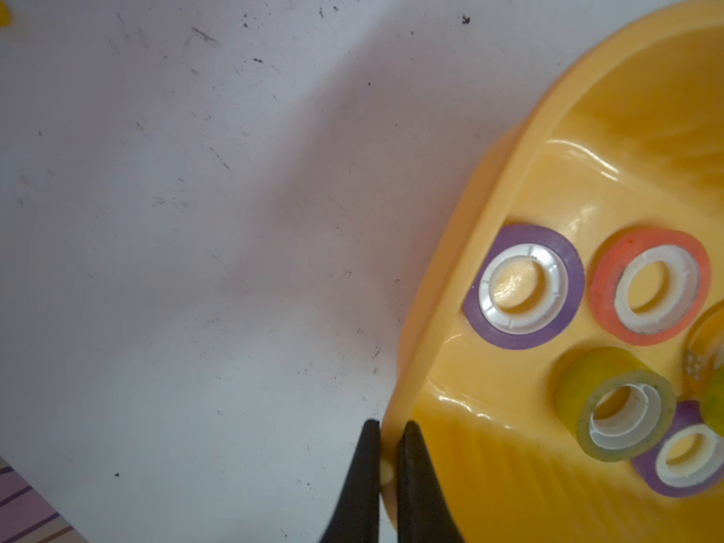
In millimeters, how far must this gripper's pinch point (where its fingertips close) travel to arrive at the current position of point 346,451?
122

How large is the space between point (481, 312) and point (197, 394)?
0.611 feet

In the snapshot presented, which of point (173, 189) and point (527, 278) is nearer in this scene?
point (527, 278)

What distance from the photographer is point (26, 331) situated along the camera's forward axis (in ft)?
0.722

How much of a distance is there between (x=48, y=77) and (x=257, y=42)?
12.2 cm

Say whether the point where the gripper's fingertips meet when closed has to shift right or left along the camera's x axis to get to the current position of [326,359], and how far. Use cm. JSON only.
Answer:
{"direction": "left", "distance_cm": 2.9}

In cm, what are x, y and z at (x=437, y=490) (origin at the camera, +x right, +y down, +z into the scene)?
(1.7, 4.6, 6.7)

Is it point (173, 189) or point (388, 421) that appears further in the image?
point (173, 189)

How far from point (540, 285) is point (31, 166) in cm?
29.1

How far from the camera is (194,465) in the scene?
222 mm

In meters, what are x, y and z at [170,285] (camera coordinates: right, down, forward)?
(-0.116, 0.008, 0.196)

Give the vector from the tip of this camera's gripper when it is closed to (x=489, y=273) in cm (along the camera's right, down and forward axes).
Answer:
(5.1, -4.8, 3.9)

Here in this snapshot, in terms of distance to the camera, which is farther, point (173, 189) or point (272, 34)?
point (173, 189)

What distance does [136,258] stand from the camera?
196 millimetres

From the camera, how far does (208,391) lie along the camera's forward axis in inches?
8.17

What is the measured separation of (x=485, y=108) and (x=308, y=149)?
0.305ft

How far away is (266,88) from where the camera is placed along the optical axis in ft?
0.534

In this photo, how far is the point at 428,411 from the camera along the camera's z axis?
0.150 m

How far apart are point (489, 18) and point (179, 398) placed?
0.896ft

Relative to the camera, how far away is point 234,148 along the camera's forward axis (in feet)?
0.564

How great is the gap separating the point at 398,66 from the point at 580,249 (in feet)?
0.397

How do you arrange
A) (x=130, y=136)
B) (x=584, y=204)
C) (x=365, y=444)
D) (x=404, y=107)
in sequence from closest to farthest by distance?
(x=365, y=444), (x=584, y=204), (x=404, y=107), (x=130, y=136)

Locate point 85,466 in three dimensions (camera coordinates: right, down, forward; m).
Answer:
(-0.198, 0.131, 0.237)

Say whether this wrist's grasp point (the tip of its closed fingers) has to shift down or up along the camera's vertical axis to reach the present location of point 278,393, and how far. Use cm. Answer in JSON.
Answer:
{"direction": "down", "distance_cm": 2.4}

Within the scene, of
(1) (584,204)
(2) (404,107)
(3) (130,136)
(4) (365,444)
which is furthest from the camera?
(3) (130,136)

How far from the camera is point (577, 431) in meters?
0.140

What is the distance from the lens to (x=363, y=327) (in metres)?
0.181
